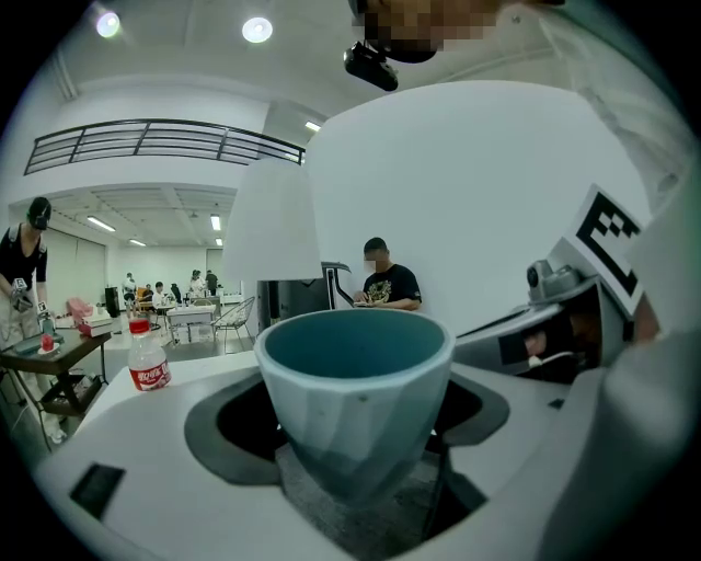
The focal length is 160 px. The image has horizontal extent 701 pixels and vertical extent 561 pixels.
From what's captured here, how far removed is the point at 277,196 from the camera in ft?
0.59

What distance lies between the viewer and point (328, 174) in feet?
7.02

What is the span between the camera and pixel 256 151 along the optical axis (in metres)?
2.29

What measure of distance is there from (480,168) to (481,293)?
861 mm

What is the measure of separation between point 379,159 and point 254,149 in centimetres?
247.1

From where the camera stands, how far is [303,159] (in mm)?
2801

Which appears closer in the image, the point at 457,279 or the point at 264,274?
the point at 264,274

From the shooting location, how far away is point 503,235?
2.585ft

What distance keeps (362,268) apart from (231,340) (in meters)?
2.33

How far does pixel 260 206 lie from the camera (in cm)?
17.0

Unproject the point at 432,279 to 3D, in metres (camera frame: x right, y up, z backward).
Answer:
(0.590, 0.024, -1.145)

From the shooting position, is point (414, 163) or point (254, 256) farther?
point (414, 163)

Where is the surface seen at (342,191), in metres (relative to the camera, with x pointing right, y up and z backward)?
(-0.115, 1.143, -1.898)

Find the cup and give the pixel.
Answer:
(356, 377)

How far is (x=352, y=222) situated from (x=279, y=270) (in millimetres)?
1729

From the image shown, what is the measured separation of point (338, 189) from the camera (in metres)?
1.95

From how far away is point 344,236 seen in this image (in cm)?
187.0

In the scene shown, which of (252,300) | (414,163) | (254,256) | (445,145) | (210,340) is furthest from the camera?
(210,340)
